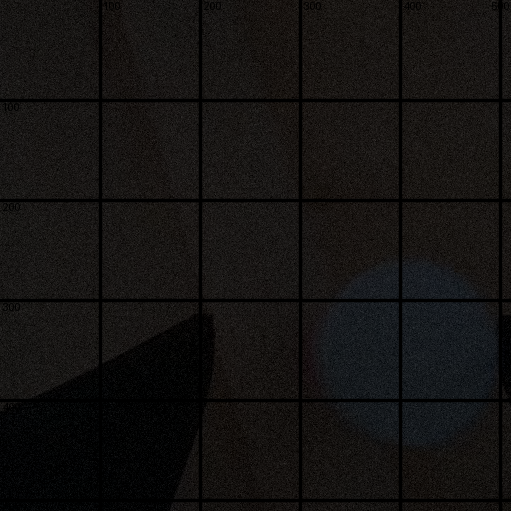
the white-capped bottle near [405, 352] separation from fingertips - 1.2 centimetres.
